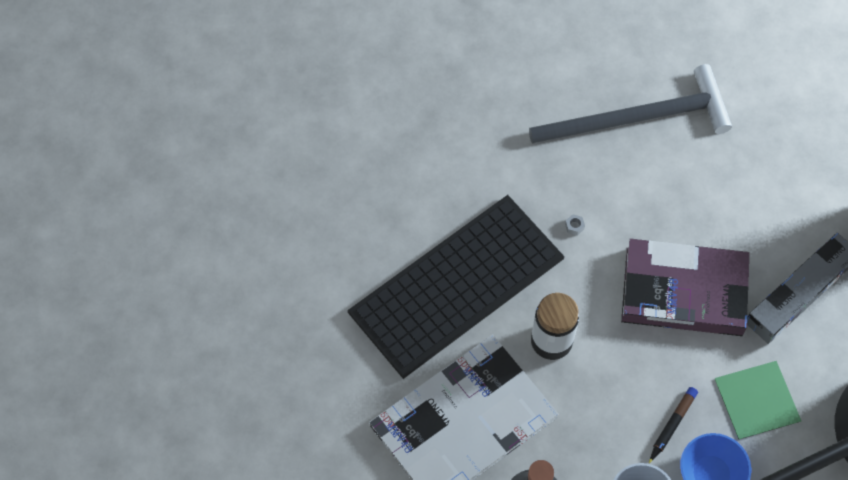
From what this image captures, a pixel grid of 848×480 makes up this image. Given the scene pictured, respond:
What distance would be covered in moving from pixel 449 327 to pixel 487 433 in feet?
0.545

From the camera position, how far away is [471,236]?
223.2 centimetres

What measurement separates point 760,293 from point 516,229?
0.367 meters

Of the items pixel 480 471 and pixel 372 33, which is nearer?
pixel 480 471

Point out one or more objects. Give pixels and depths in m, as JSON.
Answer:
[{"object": "hammer", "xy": [645, 112], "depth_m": 2.314}, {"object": "box", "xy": [800, 289], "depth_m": 2.176}]

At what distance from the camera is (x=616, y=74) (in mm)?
2371

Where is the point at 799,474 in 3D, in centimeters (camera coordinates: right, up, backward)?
(48.4, -30.3, -196.0)

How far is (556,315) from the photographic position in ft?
6.803

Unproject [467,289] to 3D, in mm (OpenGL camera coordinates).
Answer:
(63, -72, -2200)

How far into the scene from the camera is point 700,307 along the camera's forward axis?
7.115 feet

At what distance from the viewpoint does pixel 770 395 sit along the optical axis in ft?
7.032

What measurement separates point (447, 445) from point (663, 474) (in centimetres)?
30.0

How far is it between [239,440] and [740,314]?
28.76 inches

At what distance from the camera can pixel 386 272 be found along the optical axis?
222.6 centimetres

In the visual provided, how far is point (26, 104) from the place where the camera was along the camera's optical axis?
2.344 m

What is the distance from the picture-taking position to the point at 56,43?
2.392 meters

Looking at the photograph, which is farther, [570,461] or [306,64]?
[306,64]
